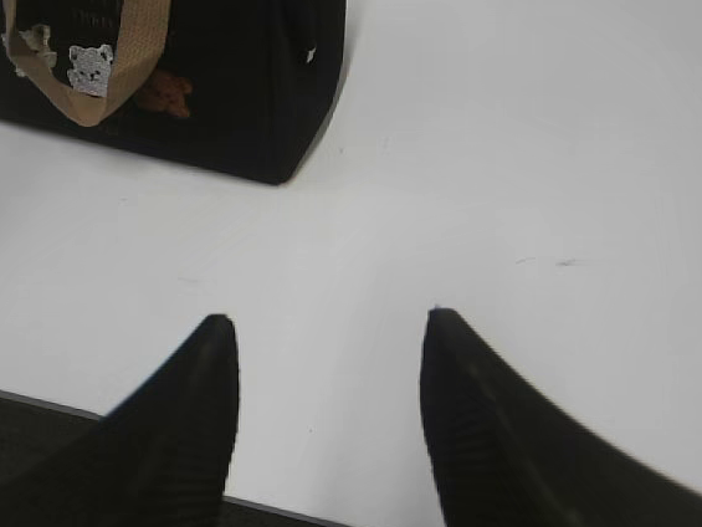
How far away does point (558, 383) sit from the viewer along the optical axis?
35.5 centimetres

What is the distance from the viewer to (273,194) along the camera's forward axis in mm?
416

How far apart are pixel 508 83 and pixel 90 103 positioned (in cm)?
31.0

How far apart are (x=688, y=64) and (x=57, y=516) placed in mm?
568

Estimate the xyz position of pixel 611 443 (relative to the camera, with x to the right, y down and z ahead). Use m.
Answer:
(0.141, 0.096, 0.340)

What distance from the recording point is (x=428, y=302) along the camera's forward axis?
378 mm

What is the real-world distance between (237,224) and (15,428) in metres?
0.170

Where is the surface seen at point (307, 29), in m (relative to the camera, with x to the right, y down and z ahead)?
(-0.027, -0.148, 0.379)

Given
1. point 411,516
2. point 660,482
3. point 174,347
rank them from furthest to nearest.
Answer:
1. point 174,347
2. point 411,516
3. point 660,482

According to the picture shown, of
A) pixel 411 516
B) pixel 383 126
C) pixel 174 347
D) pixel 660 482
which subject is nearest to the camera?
pixel 660 482

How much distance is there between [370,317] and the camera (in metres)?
0.371

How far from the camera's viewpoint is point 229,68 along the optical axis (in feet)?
1.164

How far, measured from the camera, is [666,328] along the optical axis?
37.7cm

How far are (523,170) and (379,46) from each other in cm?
16.2

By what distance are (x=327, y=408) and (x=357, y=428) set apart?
0.77 inches

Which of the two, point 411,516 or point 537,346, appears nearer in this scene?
point 411,516

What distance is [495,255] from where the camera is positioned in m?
0.398

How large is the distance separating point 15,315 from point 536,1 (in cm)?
47.8

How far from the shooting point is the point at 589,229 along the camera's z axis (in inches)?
16.22

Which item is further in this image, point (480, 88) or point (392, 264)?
point (480, 88)

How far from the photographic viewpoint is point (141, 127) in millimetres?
406

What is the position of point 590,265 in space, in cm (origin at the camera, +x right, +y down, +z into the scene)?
(15.4, 0.1, 39.7)

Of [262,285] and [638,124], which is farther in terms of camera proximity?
[638,124]
